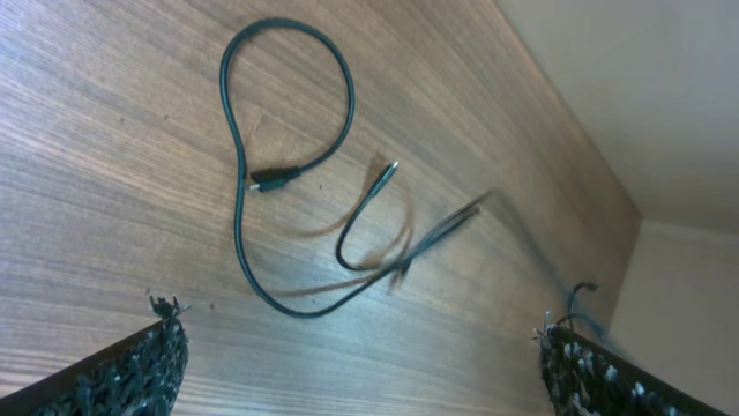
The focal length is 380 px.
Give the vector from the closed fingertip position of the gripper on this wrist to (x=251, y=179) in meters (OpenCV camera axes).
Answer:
(-0.100, -0.058, 0.220)

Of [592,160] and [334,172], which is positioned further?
[592,160]

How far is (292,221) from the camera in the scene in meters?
0.345

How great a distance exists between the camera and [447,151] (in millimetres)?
457

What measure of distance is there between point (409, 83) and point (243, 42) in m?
0.181

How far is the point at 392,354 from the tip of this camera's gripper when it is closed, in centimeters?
38.2

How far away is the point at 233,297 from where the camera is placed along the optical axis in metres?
0.321

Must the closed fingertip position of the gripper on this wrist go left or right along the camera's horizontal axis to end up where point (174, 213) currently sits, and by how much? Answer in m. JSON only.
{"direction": "left", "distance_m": 0.148}

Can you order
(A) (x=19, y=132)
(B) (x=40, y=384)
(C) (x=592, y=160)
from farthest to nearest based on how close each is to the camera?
1. (C) (x=592, y=160)
2. (A) (x=19, y=132)
3. (B) (x=40, y=384)

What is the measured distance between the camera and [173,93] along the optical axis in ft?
0.893

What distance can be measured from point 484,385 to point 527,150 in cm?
36.9

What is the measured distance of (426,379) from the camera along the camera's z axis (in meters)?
0.496

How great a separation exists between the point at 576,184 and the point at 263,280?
1.936 ft

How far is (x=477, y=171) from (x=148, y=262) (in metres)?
0.390

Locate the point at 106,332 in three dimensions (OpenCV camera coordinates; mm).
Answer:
(-190, 89, 267)

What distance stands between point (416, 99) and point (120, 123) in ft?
0.922

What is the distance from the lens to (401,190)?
42.1cm

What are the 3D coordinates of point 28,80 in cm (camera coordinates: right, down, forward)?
(-20.7, -7.8, 22.5)

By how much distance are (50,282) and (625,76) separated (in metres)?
0.663

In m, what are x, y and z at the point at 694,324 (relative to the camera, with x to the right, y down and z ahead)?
(0.673, 0.239, 0.769)

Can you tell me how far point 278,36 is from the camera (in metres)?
0.313

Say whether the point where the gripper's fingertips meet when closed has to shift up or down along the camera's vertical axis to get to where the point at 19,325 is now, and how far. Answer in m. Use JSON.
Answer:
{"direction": "down", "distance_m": 0.041}

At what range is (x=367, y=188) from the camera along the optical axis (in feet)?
1.286

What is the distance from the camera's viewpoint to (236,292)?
0.322m

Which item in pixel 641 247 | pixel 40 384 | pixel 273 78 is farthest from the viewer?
pixel 641 247

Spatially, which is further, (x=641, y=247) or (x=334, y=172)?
(x=641, y=247)
